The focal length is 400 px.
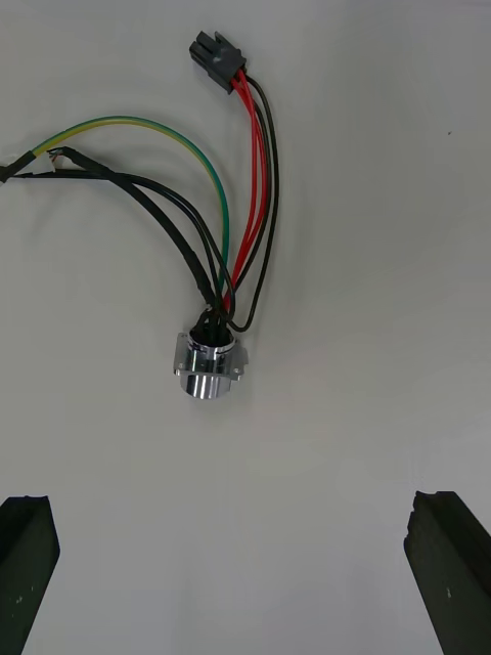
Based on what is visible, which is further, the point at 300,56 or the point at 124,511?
the point at 124,511

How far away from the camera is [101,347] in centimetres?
20.4

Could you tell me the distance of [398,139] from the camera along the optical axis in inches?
7.22

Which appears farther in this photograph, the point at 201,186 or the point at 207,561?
the point at 207,561

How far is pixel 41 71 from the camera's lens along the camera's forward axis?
7.31 inches

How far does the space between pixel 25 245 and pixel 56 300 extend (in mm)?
31

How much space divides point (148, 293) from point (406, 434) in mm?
147

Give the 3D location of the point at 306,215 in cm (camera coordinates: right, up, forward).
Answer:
(3.0, 5.2, 19.0)

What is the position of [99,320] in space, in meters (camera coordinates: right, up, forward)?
(-0.072, 0.003, 0.202)

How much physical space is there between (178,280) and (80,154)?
7.4 cm

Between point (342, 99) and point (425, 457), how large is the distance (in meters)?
0.179

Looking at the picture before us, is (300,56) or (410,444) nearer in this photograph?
(300,56)

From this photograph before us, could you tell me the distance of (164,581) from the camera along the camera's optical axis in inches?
8.62

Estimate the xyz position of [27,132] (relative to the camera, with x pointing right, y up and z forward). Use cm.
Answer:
(-10.3, 9.3, 19.0)

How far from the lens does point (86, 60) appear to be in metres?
0.184

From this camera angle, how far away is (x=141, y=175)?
0.191 metres

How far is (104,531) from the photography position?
0.714 ft

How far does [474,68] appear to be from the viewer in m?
0.178

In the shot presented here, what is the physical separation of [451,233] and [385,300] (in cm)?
4.3

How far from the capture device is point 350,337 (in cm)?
19.7

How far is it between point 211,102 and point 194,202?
0.150ft
